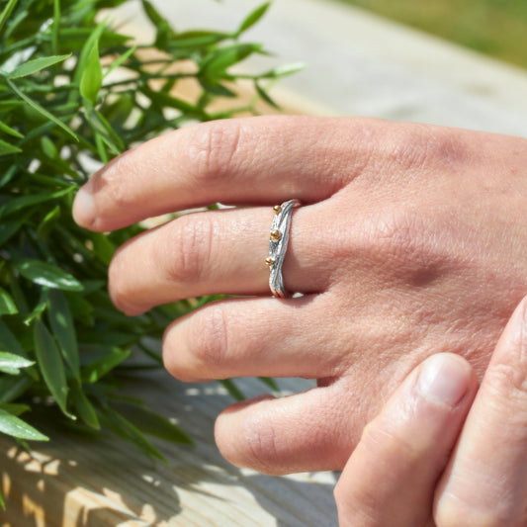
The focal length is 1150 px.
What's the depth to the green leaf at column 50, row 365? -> ~0.258 meters.
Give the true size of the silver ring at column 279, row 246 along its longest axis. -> ~0.021 meters.
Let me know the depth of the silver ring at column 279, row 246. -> ~0.253 meters.
